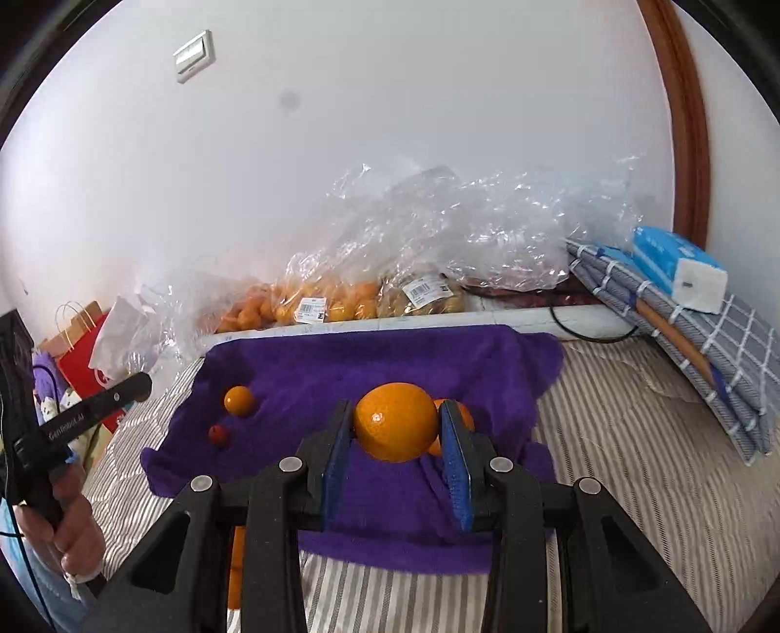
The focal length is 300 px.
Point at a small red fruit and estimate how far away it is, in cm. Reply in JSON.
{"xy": [218, 435], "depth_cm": 24.8}
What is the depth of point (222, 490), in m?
0.064
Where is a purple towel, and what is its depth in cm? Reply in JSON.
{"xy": [302, 375], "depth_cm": 32.1}
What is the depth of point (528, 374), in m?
0.225
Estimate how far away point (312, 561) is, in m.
0.158
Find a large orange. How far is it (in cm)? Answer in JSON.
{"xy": [396, 421], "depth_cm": 10.3}
